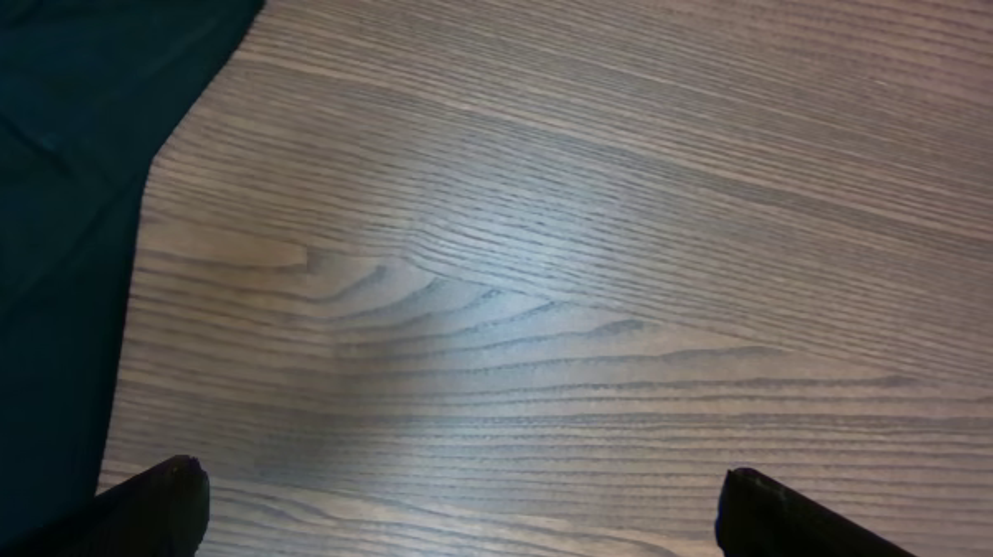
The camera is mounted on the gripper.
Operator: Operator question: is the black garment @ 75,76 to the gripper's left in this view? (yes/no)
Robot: yes
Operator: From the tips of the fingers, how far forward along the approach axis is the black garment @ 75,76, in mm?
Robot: 195 millimetres in the pointing direction.
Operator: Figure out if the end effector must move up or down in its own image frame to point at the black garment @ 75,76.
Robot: Camera frame says up.
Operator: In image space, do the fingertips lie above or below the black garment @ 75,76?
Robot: The fingertips appear below the black garment @ 75,76 in the shot.
